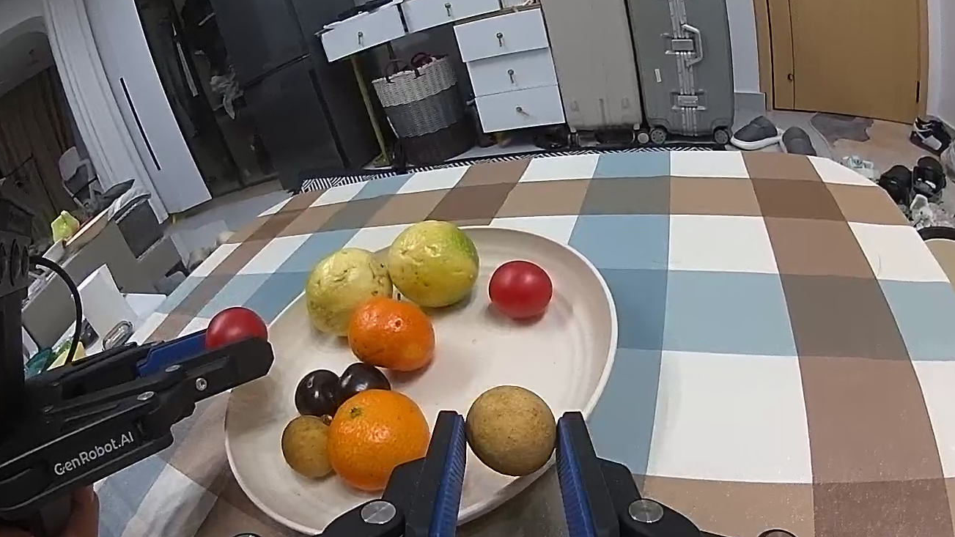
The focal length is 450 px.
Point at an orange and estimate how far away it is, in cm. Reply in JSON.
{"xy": [379, 431], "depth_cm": 15.4}
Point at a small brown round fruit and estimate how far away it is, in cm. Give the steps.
Pixel: (509, 420)
Edges: (510, 386), (510, 475)
Size in the image = 475 - 386 = 89 px
Physical size: about 2.4 cm
Distance from the camera = focal length * physical size / size in the image = 450 * 2.4 / 89 = 12.1 cm
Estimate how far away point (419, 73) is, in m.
1.573
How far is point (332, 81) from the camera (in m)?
1.771
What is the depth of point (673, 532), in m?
0.072
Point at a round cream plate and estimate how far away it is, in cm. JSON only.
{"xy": [558, 354], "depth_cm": 20.6}
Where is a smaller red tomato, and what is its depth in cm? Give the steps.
Pixel: (517, 289)
Edges: (492, 275), (548, 303)
Size in the image = sqrt((548 - 492)^2 + (303 - 275)^2) = 63 px
Physical size: about 3.1 cm
Distance from the camera = focal length * physical size / size in the image = 450 * 3.1 / 63 = 22.1 cm
